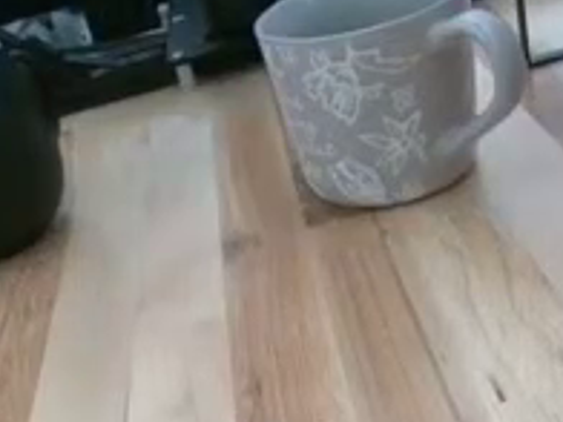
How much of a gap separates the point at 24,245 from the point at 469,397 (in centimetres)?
29.8

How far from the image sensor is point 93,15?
105.0 cm

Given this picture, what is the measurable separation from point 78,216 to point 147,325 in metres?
0.149

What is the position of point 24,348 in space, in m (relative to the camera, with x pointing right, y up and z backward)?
(-0.124, -0.066, -0.437)

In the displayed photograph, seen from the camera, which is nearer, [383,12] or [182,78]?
[383,12]

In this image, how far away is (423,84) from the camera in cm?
44.0

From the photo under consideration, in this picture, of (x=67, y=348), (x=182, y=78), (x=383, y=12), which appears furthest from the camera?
(x=182, y=78)

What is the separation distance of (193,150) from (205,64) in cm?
14.0

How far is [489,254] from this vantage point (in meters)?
0.415

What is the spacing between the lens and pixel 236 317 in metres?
0.417

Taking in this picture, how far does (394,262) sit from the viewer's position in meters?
0.429

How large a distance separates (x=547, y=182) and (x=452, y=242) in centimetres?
6.4

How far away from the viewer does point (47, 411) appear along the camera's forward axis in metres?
0.385

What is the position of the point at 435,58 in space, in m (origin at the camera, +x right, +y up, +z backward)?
(0.067, 0.067, -0.436)

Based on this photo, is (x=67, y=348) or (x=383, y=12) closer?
(x=67, y=348)

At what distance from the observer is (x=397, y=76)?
0.434 m

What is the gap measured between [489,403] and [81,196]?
0.336 meters

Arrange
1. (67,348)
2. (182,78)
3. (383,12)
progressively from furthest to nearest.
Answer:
(182,78) → (383,12) → (67,348)

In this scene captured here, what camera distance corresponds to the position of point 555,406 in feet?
1.049

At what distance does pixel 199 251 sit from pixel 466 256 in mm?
139

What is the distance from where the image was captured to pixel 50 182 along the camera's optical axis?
0.540 meters

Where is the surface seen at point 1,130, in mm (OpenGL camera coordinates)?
(-153, 43, -506)
